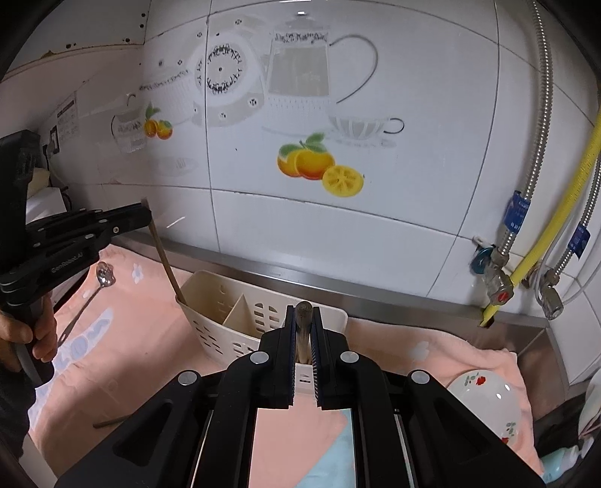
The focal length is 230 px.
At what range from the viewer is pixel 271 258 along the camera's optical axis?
34.0 cm

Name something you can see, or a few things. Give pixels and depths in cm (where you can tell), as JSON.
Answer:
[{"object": "small white plate", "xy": [485, 402]}, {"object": "cream slotted utensil holder", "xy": [240, 330]}, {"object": "metal spoon", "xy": [103, 274], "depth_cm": 40.1}]

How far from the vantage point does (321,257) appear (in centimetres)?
31.3

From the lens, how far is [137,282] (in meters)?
0.408

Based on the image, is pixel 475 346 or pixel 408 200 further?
pixel 475 346

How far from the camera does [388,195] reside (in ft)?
0.782

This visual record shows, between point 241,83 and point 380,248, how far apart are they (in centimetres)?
26.0

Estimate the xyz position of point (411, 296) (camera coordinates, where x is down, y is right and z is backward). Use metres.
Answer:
(0.060, 0.162, -0.306)

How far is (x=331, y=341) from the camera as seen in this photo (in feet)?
0.291

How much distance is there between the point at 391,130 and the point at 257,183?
16.8cm

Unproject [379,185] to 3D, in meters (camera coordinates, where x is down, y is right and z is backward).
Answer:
(-0.077, 0.087, -0.234)

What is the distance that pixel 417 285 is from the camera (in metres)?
0.296

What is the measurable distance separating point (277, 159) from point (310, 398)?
32.2cm

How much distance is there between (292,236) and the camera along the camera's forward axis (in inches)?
12.06

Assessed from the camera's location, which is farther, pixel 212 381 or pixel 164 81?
pixel 164 81

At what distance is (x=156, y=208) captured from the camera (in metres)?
0.346

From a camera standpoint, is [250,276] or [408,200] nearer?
[408,200]

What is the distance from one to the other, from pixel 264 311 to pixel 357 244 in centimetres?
14.5
